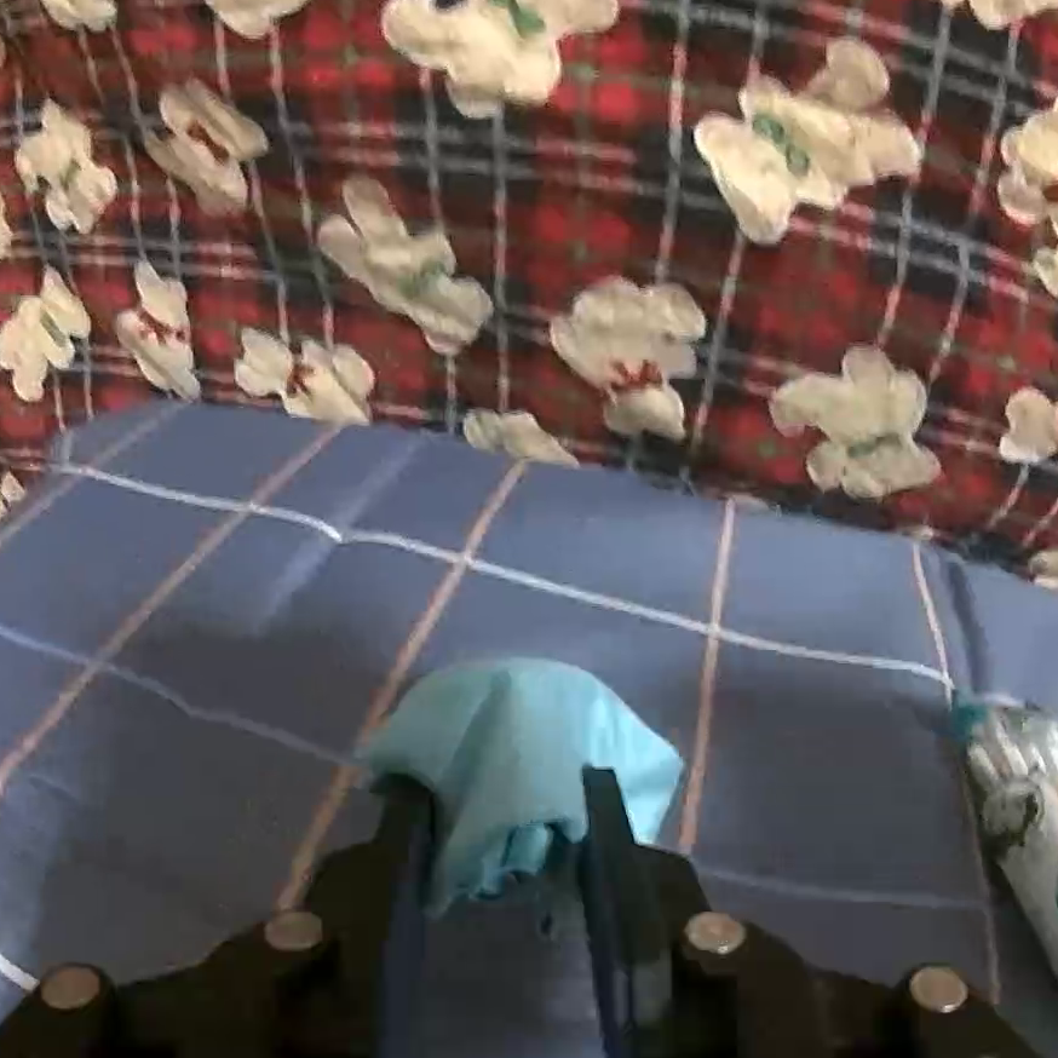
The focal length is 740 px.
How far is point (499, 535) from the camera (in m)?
0.276
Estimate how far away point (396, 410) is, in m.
0.340
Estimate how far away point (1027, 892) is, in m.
0.152
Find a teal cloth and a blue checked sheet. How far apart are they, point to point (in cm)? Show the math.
Teal cloth: pixel (500, 737), depth ≈ 11.1 cm
Blue checked sheet: pixel (90, 748), depth ≈ 18.3 cm
Offset across the image ≈ 11.7 cm
Depth offset = 18.3 - 11.1 = 7.2 cm
Total distance = √(offset across the image² + depth offset²) = √(11.7² + 7.2²) = 13.7 cm
